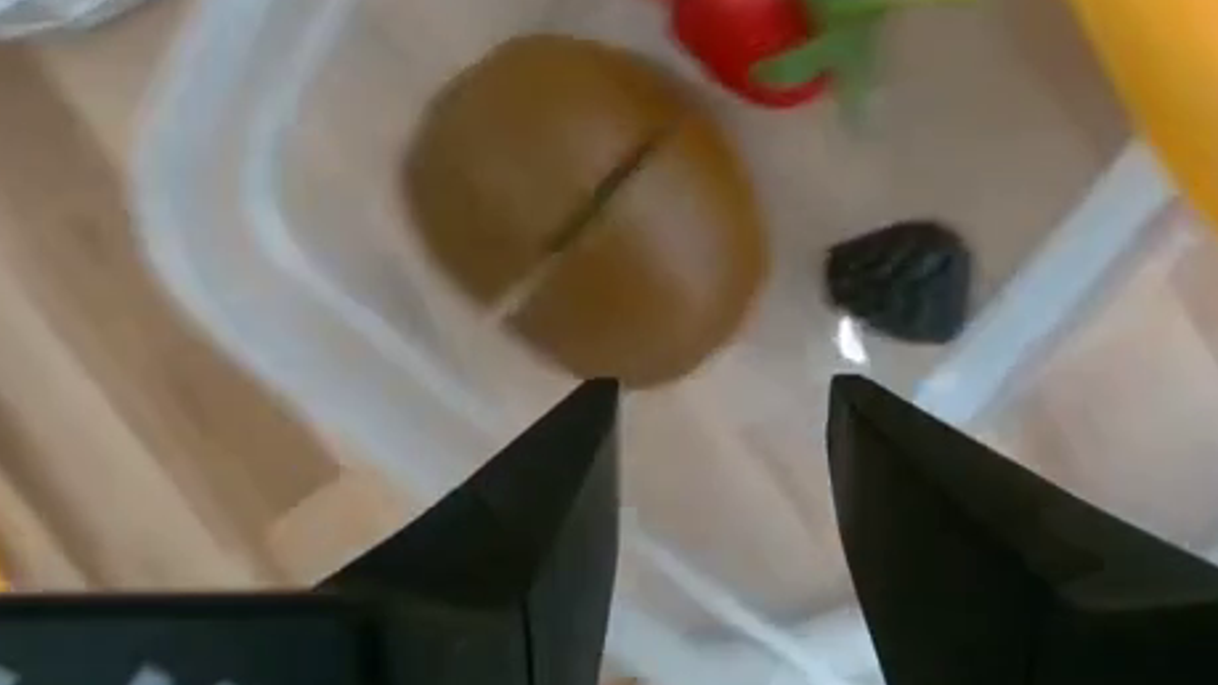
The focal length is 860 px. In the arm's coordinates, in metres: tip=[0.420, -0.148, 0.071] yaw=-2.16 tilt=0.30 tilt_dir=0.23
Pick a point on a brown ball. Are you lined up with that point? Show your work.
Brown ball: pixel (579, 195)
Where the gripper would land: (780, 301)
Gap right in the picture ≈ -0.027 m
Gap up in the picture ≈ 0.025 m
Picture right, in the arm's axes = (cos(yaw), sin(yaw)) = (cos(-2.16), sin(-2.16)) = (-0.556, -0.831)
Picture up, in the arm's axes = (-sin(yaw), cos(yaw)) = (0.831, -0.556)
Move = gap right × picture right + gap up × picture up = -0.027 × (-0.556, -0.831) + 0.025 × (0.831, -0.556) = (0.036, 0.009) m
New position = tip + move = (0.420, -0.148) + (0.036, 0.009) = (0.456, -0.139) m
Length of the move = √(0.036² + 0.009²) = 0.037 m
Lined up (within 0.02 m)? 0.037 ≥ 0.02, so no
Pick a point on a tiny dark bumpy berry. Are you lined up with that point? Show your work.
Tiny dark bumpy berry: pixel (898, 272)
Where the gripper would land: (780, 301)
Gap right in the picture ≈ 0.022 m
Gap up in the picture ≈ 0.010 m
Picture right, in the arm's axes = (cos(yaw), sin(yaw)) = (cos(-2.16), sin(-2.16)) = (-0.556, -0.831)
Picture up, in the arm's axes = (-sin(yaw), cos(yaw)) = (0.831, -0.556)
Move = gap right × picture right + gap up × picture up = 0.022 × (-0.556, -0.831) + 0.010 × (0.831, -0.556) = (-0.004, -0.024) m
New position = tip + move = (0.420, -0.148) + (-0.004, -0.024) = (0.416, -0.172) m
Length of the move = √((-0.004)² + (-0.024)²) = 0.024 m
Lined up (within 0.02 m)? 0.024 ≥ 0.02, so no
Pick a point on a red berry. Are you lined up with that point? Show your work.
Red berry: pixel (739, 14)
Where the gripper would land: (780, 301)
Gap right in the picture ≈ -0.005 m
Gap up in the picture ≈ 0.054 m
Picture right, in the arm's axes = (cos(yaw), sin(yaw)) = (cos(-2.16), sin(-2.16)) = (-0.556, -0.831)
Picture up, in the arm's axes = (-sin(yaw), cos(yaw)) = (0.831, -0.556)
Move = gap right × picture right + gap up × picture up = -0.005 × (-0.556, -0.831) + 0.054 × (0.831, -0.556) = (0.048, -0.026) m
New position = tip + move = (0.420, -0.148) + (0.048, -0.026) = (0.468, -0.174) m
Length of the move = √(0.048² + (-0.026)²) = 0.055 m
Lined up (within 0.02 m)? 0.055 ≥ 0.02, so no
